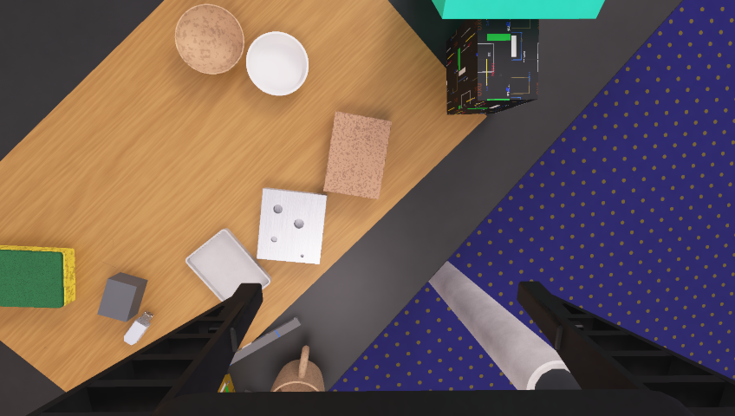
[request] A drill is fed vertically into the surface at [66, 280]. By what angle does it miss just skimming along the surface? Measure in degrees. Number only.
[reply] 1
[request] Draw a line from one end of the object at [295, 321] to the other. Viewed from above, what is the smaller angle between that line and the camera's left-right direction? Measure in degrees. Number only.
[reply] 29
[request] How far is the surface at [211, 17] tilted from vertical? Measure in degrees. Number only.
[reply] 45
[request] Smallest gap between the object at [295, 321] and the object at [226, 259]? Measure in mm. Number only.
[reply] 52
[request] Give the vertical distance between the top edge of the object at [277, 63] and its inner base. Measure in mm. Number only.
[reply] 15
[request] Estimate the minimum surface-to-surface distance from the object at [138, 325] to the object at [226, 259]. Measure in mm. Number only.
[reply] 83
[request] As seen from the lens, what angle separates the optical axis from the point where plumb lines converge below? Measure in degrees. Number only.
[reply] 8
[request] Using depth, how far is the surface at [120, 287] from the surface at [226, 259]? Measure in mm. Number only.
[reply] 130
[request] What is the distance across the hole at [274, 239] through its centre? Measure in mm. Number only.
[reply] 8
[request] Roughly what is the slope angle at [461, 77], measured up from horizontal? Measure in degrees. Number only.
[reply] 90
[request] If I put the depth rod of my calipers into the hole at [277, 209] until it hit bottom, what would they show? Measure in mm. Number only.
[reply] 11
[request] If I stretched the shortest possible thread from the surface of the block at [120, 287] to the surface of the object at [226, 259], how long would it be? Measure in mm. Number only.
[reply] 60
